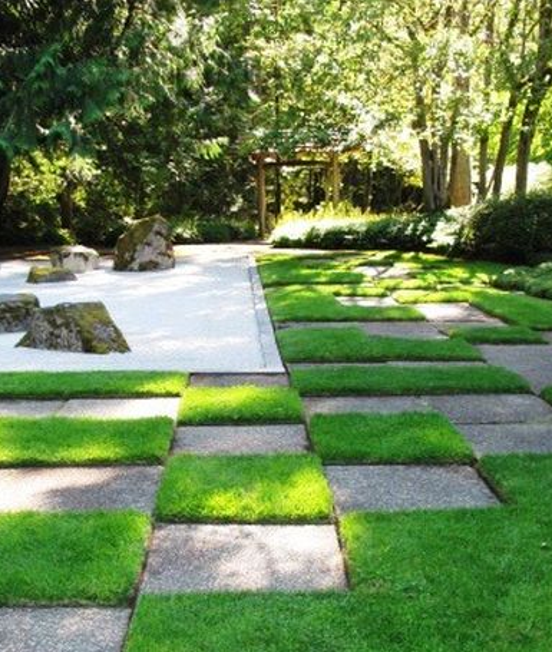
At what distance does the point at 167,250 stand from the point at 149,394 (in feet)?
32.5

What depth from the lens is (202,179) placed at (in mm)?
26236

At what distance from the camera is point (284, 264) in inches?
643

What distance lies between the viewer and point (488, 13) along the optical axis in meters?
18.2

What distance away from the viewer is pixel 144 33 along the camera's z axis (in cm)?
1525

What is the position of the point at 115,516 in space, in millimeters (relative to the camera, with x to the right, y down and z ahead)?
(-723, 859, 3763)

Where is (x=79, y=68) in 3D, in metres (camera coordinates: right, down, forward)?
(-2.99, -3.91, 13.00)

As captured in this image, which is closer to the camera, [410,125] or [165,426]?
[165,426]

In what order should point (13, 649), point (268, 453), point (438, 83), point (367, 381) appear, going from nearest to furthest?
point (13, 649), point (268, 453), point (367, 381), point (438, 83)

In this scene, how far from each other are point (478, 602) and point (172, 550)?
124 cm

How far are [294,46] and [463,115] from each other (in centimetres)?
388

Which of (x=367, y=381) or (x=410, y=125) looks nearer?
(x=367, y=381)

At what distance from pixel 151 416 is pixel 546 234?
1154cm

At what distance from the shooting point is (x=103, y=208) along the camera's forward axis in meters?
25.3

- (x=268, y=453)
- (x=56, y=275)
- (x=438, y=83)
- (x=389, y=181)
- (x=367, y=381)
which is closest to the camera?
(x=268, y=453)

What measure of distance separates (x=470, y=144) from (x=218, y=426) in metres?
13.8

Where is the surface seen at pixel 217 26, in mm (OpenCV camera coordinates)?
(-1175, -5923, 17137)

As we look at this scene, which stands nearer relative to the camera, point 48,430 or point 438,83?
point 48,430

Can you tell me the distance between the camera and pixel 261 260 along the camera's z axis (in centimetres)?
1755

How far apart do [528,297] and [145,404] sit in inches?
290

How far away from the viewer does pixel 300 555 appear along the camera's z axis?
3.47 metres

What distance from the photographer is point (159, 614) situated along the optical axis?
9.57ft

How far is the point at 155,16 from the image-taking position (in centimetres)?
1564
